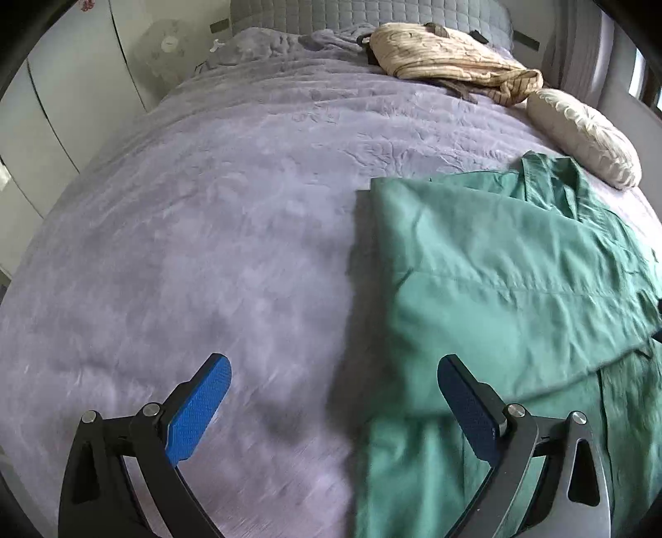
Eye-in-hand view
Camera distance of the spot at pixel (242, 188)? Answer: Estimated at 264 mm.
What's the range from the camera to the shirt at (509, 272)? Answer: Around 172 mm.
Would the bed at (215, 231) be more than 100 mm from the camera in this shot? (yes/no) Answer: Yes.
